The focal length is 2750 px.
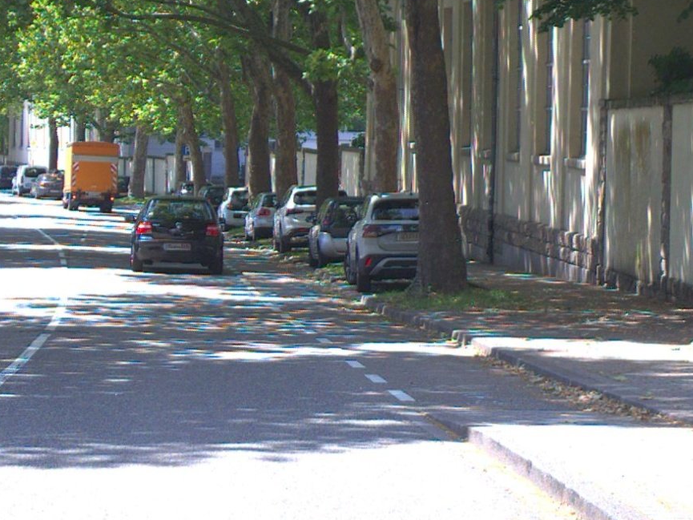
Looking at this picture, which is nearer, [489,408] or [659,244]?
[489,408]

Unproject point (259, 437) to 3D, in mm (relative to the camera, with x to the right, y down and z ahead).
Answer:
(-557, 1134, 17678)

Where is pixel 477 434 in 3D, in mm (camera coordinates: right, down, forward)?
(844, 1120, 17821)

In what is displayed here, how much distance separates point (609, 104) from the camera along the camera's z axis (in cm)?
4558

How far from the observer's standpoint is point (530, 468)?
50.8 ft

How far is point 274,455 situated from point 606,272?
29.3 meters

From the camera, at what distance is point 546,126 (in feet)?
172

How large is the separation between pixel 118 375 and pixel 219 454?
6786mm

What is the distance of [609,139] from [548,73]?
6954 mm

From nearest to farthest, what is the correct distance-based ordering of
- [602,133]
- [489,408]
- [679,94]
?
[489,408]
[679,94]
[602,133]

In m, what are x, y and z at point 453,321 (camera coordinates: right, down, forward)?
(1.24, 0.72, 32.20)

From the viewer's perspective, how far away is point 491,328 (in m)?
30.5

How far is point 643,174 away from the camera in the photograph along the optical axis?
42206mm

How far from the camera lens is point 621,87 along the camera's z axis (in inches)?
1767

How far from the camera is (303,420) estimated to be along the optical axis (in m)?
19.0

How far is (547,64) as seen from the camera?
52339 millimetres

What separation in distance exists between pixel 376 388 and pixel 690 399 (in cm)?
306

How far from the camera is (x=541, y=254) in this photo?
5236 centimetres

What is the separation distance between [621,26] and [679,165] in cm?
636

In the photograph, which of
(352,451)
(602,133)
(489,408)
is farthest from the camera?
(602,133)

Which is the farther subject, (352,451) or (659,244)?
(659,244)

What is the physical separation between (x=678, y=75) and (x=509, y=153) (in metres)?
20.0
